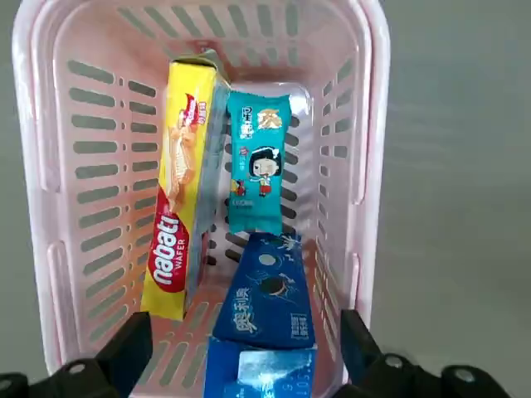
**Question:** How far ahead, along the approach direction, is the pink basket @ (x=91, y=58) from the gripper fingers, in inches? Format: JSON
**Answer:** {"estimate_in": 2.8}

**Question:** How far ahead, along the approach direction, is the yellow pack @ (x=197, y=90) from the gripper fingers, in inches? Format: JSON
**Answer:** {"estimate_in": 3.2}

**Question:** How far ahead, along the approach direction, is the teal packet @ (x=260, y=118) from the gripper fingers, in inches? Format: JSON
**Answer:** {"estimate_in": 5.5}

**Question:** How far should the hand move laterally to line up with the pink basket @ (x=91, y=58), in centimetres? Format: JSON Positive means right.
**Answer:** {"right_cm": -10.8}

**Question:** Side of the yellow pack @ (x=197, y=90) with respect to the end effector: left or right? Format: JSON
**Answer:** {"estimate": "left"}

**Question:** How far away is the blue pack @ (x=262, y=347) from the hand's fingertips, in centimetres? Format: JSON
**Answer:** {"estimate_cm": 2.0}

